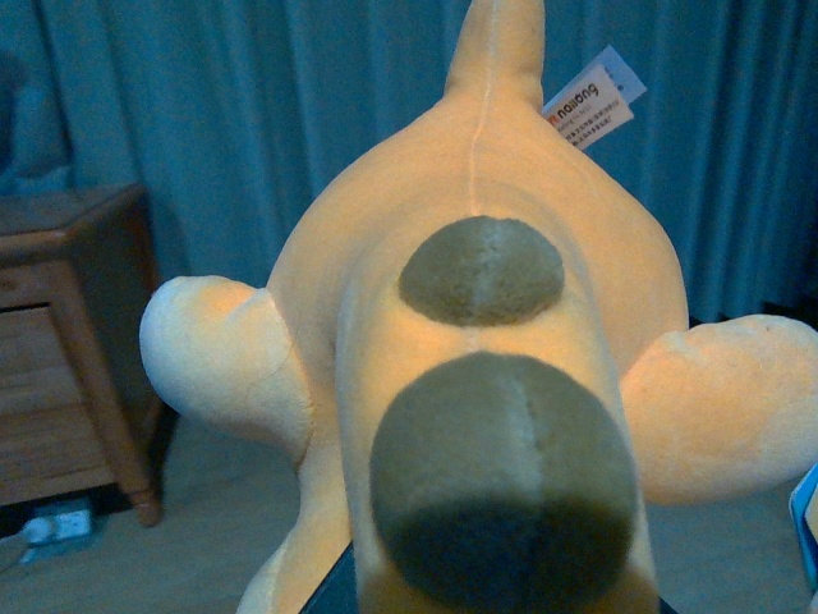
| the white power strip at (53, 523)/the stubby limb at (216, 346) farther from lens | the white power strip |
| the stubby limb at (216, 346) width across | 0.037 meters |
